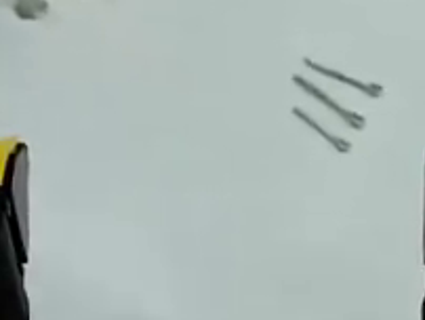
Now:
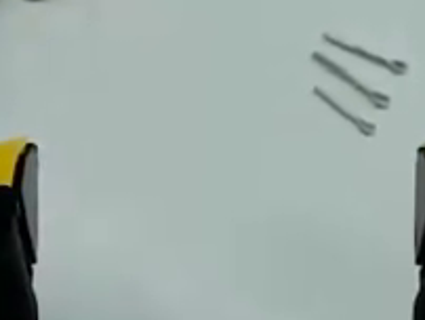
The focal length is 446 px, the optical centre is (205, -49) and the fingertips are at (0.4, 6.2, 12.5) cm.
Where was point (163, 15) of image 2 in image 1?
[151, 36]
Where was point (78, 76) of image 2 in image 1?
[68, 91]
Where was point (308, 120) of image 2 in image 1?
[287, 138]
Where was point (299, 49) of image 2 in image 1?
[280, 71]
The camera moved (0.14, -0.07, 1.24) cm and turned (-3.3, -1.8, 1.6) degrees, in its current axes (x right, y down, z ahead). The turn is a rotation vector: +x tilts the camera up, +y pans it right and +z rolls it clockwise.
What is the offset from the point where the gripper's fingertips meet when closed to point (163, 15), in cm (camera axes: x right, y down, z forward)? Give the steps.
Same point in image 1: (151, 36)
Lens distortion: small
With the camera's turn undone = (151, 36) rotated by (3.3, 1.8, -1.6) degrees = (168, 11)
Disparity in x = 168 - 163 = 5 px, too small to triangulate
Depth by eye ~ 28.3 cm
Right of the camera = (x - centre x) * depth / focal length = (163 - 205) * 28.3 / 446 = -2.7 cm
Down from the camera = (y - centre y) * depth / focal length = (15 - (-49)) * 28.3 / 446 = 4.1 cm
From the fingertips = (right, down, depth) - fingertips = (-2.7, 4.1, 28.3) - (0.4, 6.2, 12.5) = (-3.1, -2.1, 15.8) cm
Would the fingertips close on that exact spot? no
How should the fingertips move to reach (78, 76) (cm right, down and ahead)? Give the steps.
Same point in image 1: (68, 91)
Lens distortion: too large to triangulate
Depth by eye ~ 24.0 cm
Right of the camera ~ -7.2 cm
Down from the camera ~ 7.1 cm
From the fingertips = (right, down, depth) - fingertips = (-7.2, 7.1, 24.0) - (0.4, 6.2, 12.5) = (-7.6, 0.9, 11.5) cm
Would the fingertips close on that exact spot? no
